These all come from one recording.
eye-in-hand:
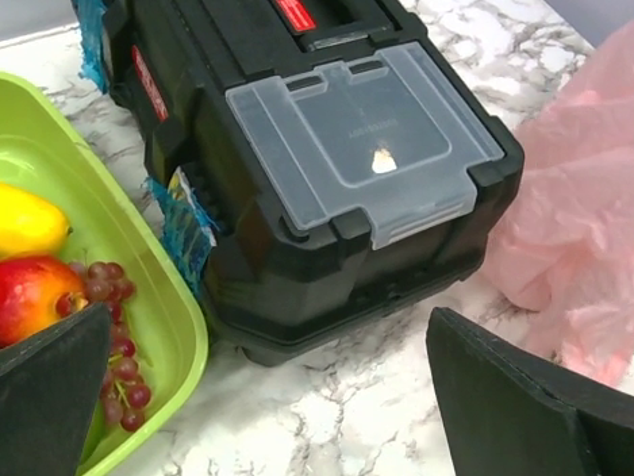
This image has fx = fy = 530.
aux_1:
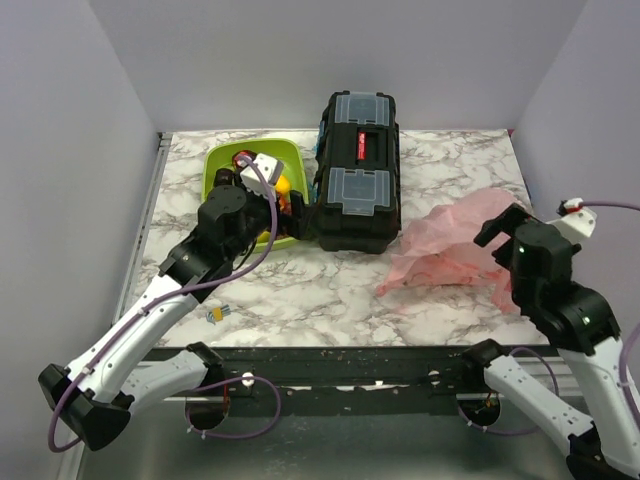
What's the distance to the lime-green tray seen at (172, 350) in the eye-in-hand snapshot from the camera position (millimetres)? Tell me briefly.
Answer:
423 mm.
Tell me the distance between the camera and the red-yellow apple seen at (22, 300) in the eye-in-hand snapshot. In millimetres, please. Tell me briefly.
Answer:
Close to 336 mm.
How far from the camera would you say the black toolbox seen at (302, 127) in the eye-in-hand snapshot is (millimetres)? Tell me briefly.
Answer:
Roughly 307 mm from the viewpoint.
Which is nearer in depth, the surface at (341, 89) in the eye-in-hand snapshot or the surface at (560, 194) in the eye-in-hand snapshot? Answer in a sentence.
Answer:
The surface at (341, 89) in the eye-in-hand snapshot sits closer.
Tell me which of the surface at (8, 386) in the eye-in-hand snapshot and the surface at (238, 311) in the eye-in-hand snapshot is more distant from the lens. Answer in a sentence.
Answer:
The surface at (238, 311) in the eye-in-hand snapshot is the farther one.
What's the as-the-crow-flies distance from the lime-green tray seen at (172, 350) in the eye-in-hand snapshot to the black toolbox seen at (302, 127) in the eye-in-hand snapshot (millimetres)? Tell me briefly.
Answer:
About 222 mm.
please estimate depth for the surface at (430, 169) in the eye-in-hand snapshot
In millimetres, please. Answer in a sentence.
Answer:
The surface at (430, 169) in the eye-in-hand snapshot sits about 308 mm away.
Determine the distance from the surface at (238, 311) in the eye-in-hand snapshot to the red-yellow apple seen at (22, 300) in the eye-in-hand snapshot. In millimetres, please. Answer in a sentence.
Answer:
They're about 144 mm apart.
